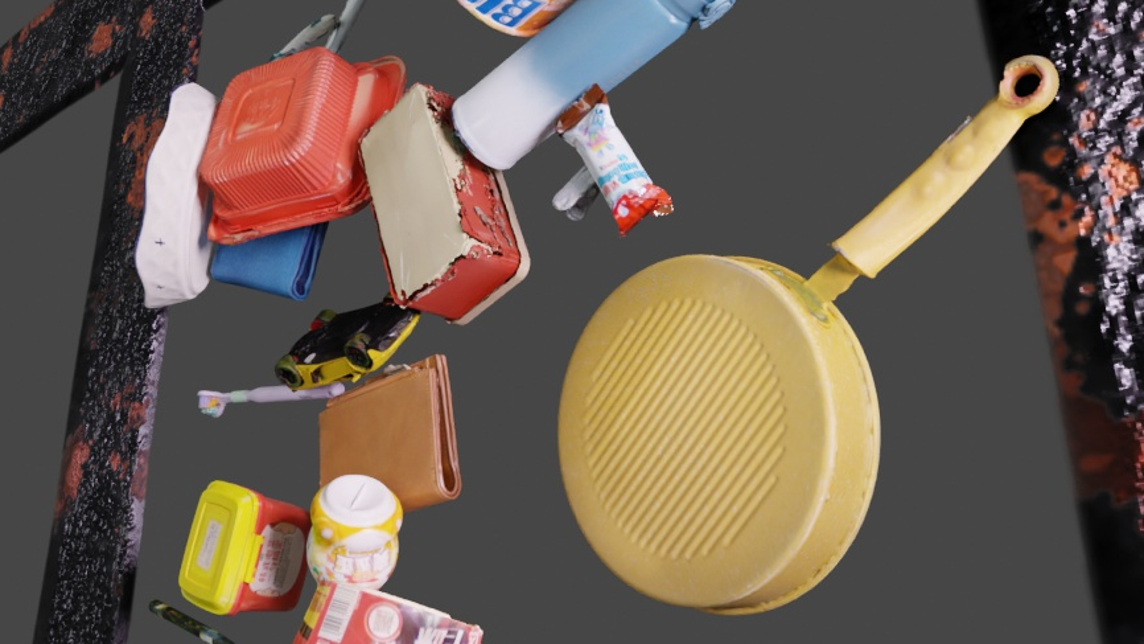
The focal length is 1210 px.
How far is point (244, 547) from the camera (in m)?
0.882
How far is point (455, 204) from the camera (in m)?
0.858
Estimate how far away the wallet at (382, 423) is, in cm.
88.7
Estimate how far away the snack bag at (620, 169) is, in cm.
79.9
